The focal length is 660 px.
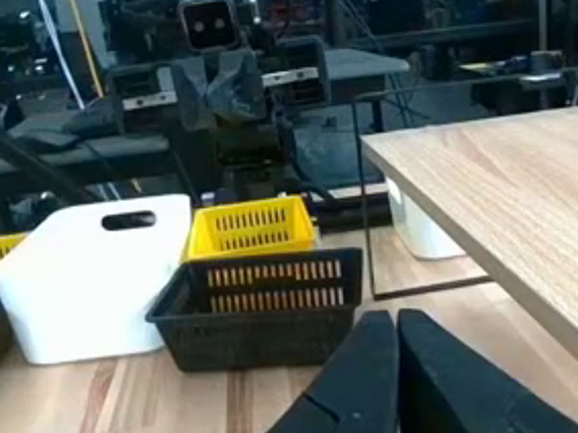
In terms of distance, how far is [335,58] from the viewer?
129.4cm

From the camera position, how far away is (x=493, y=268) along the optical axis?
282 mm

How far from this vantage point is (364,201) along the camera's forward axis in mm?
766

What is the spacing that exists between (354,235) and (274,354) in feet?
0.951

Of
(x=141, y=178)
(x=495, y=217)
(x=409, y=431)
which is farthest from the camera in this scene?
(x=141, y=178)

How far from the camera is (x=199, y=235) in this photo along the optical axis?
26.52 inches

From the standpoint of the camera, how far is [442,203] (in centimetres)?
35.9

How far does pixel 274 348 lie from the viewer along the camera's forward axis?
48.6 centimetres

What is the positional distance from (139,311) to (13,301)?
9.9 cm

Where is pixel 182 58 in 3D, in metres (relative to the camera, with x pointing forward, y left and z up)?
(0.620, 0.096, 0.146)

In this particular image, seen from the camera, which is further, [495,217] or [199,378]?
[199,378]

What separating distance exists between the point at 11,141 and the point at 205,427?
17.71 inches

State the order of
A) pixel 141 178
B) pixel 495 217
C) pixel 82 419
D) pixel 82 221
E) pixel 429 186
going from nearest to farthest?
1. pixel 495 217
2. pixel 429 186
3. pixel 82 419
4. pixel 82 221
5. pixel 141 178

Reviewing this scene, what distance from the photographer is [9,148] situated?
2.416 ft

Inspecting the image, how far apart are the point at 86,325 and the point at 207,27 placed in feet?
0.888

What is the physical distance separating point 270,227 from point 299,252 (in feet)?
0.502

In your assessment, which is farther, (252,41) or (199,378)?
(252,41)

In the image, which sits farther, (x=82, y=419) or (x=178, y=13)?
(x=178, y=13)

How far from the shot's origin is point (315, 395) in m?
0.073

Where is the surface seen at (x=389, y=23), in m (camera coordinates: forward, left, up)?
(3.659, -0.563, 1.072)

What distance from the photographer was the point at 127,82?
0.584m

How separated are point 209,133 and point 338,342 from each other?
338 mm

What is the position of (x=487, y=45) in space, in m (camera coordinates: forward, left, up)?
(3.668, -1.123, 0.962)
